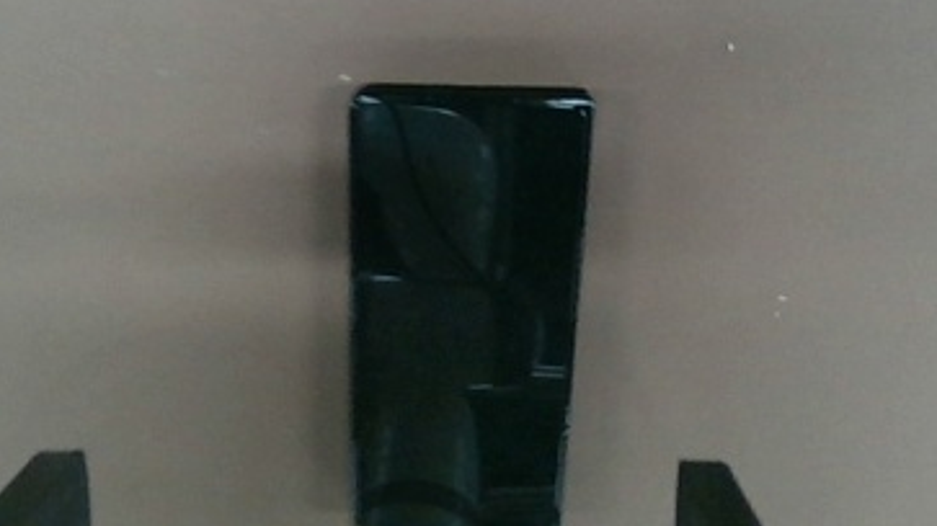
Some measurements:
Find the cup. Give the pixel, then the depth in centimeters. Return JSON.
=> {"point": null, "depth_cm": null}
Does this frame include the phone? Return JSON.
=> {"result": true}
